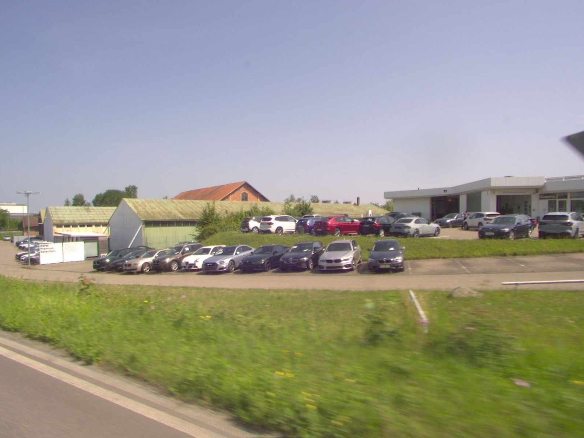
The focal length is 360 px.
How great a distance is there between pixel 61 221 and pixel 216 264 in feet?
214

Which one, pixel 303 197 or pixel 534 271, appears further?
pixel 303 197

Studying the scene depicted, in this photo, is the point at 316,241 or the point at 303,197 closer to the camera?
the point at 316,241

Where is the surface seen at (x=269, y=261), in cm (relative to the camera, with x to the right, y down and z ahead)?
(-136, 245, 2154)

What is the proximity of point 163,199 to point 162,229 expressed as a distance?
9828 mm

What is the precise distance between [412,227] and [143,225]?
33.7 m

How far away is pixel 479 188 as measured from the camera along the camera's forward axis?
46.3m

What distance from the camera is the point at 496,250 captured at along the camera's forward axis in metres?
20.8

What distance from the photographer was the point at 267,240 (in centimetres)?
2829

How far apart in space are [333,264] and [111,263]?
59.5 ft

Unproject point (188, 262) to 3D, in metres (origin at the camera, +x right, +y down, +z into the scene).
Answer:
(-6.85, 2.78, 23.42)

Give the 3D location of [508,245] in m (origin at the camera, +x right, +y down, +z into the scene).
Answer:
(12.52, 1.47, 21.19)

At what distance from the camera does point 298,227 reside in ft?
96.3

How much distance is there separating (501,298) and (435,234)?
1680cm

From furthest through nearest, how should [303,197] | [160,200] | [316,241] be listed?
[160,200] > [303,197] > [316,241]

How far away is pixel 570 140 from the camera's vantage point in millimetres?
3646

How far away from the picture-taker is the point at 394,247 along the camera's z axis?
19.9 metres

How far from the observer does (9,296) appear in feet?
22.1

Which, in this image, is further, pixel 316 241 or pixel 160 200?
pixel 160 200

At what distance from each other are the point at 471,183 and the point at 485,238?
30.1 meters

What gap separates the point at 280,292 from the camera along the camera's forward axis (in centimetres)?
1325

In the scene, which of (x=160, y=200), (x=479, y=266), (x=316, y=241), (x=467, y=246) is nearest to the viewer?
(x=479, y=266)

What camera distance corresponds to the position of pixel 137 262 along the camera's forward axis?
2516 centimetres
